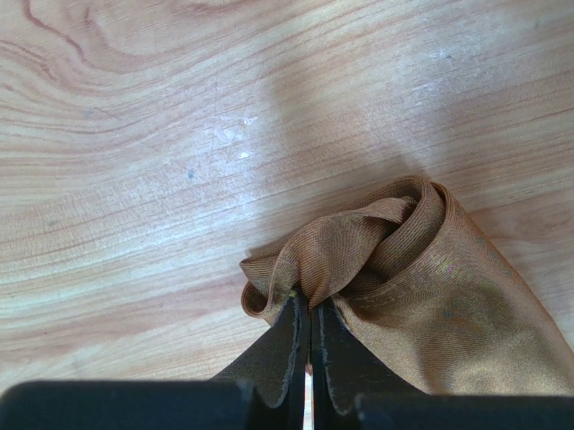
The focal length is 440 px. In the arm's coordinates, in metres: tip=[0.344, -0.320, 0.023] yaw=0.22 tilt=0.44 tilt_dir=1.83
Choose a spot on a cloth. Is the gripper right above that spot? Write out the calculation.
Cloth: at (439, 307)
Spot straight below the gripper: (311, 286)
Offset right in the picture ≈ 0.044 m
Offset up in the picture ≈ -0.003 m
Picture right, in the arm's axes = (cos(yaw), sin(yaw)) = (cos(0.22), sin(0.22)) = (0.976, 0.218)
Picture up, in the arm's axes = (-sin(yaw), cos(yaw)) = (-0.218, 0.976)
Move = offset right × picture right + offset up × picture up = 0.044 × (0.976, 0.218) + (-0.003) × (-0.218, 0.976) = (0.044, 0.007) m
Target = tip + move = (0.344, -0.320) + (0.044, 0.007) = (0.388, -0.313) m
Distance to move = √(0.044² + 0.007²) = 0.045 m
Lined up (within 0.02 m)? 0.045 ≥ 0.02, so no
